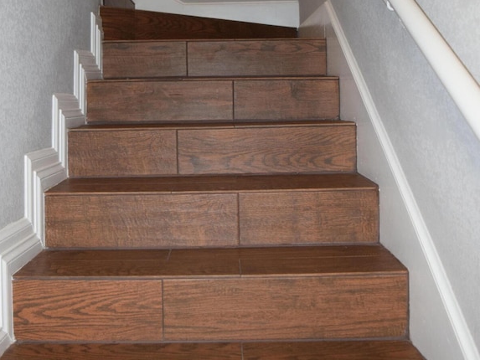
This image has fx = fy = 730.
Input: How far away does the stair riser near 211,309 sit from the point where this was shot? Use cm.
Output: 170.4cm
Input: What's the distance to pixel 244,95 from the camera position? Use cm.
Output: 241.4cm
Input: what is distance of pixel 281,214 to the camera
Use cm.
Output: 191.8cm
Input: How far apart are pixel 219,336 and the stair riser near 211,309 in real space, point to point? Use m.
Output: 0.067m
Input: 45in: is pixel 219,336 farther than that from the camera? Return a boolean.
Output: true
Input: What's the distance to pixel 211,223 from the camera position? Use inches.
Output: 75.8in
